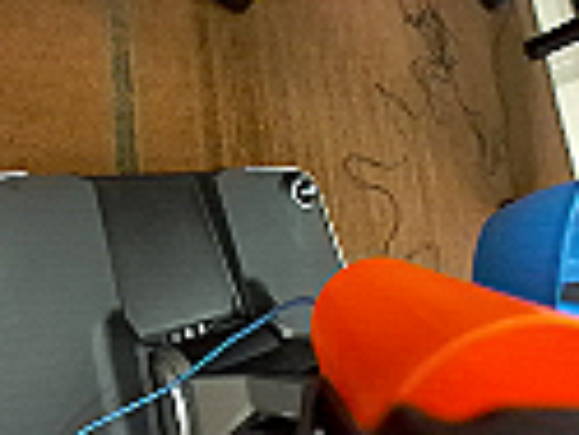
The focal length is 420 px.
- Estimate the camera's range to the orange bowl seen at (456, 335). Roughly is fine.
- 0.11 meters.
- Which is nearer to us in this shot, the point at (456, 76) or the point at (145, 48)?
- The point at (145, 48).
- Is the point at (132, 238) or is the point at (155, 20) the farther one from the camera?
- The point at (155, 20).
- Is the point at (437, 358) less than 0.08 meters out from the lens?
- No.
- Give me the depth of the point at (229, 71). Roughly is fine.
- 1.09 meters.
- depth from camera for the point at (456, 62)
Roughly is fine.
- 2.04 meters.
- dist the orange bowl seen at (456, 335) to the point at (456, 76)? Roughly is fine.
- 2.15 meters.
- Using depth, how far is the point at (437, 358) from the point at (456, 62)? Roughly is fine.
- 2.21 meters.
